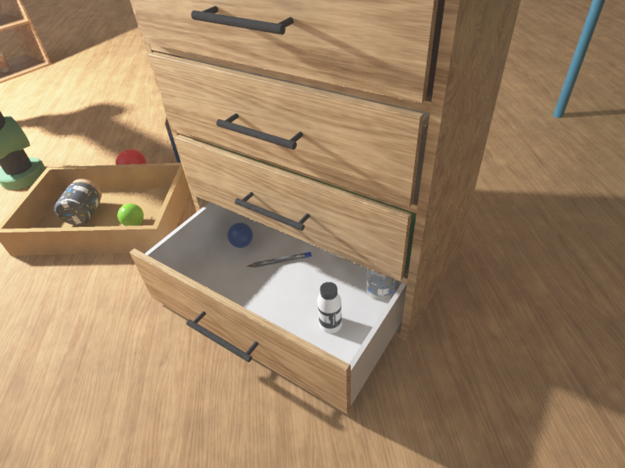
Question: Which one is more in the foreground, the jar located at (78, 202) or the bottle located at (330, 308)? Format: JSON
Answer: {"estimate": "bottle"}

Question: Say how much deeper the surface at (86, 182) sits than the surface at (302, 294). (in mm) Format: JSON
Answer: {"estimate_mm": 230}

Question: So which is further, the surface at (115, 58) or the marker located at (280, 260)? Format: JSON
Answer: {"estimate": "surface at (115, 58)"}

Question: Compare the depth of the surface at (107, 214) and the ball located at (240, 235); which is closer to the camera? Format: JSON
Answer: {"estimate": "ball located at (240, 235)"}

